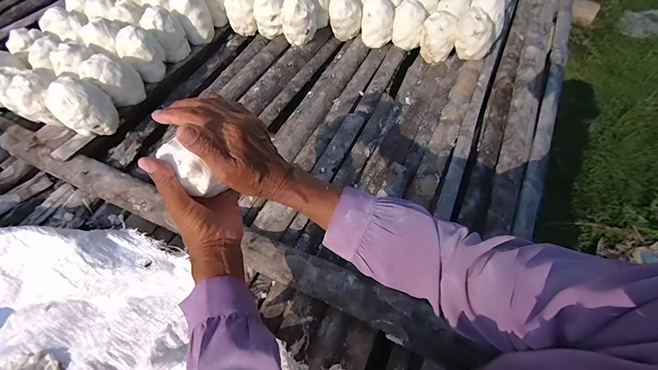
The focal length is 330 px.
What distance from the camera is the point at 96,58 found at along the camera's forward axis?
1.901ft

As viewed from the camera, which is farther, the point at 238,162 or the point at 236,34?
the point at 236,34

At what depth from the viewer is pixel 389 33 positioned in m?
0.789

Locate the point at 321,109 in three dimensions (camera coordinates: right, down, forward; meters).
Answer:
(-0.017, -0.166, 0.715)

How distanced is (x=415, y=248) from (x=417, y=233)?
0.017m

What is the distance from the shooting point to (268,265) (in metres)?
0.497

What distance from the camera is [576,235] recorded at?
3.943ft

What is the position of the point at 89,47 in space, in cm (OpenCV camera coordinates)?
(-47.8, -27.6, 64.7)

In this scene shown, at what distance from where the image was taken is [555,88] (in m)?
0.734

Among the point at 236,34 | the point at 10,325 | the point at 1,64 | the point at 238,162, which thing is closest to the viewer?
the point at 238,162

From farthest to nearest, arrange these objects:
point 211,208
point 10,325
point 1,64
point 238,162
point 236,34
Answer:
1. point 236,34
2. point 1,64
3. point 10,325
4. point 211,208
5. point 238,162

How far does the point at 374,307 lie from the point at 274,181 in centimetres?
23.5

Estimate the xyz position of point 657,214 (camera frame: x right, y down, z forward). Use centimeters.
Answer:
(118.0, 10.6, 119.0)

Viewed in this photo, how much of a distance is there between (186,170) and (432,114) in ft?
1.757

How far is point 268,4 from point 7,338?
757 millimetres

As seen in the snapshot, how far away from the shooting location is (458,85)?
0.722 m

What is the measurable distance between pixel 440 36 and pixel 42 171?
840 millimetres

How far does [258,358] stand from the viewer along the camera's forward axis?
0.309m

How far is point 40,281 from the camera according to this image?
1.605ft

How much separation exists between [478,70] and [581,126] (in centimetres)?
103.2

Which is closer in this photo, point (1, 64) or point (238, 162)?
point (238, 162)

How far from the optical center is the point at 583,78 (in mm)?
1534
